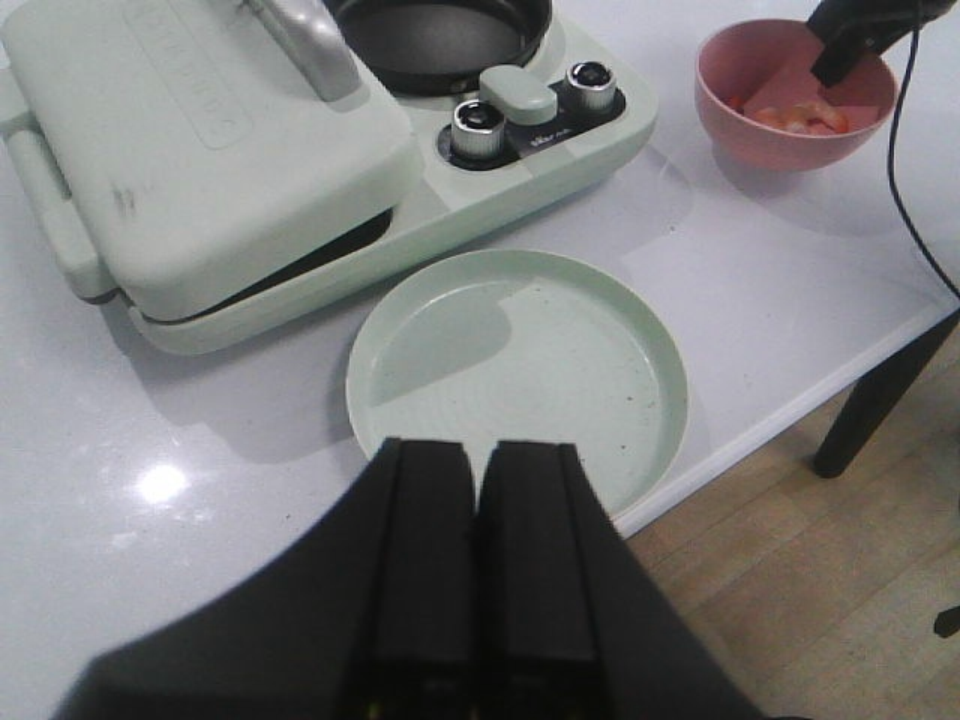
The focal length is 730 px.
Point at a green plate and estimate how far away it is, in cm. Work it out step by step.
Pixel: (495, 345)
Edge pixels: (361, 330), (686, 409)
Size in pixels = sqrt((686 - 361)**2 + (409 - 330)**2) = 334 px
Actual size ~ 18.4 cm
Distance = focal length * actual size / size in pixels = 730 * 18.4 / 334 = 40.2 cm
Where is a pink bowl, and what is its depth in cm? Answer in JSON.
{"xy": [758, 60], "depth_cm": 56.0}
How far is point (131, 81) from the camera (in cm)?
40.0
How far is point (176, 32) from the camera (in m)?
0.417
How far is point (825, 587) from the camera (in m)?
1.153
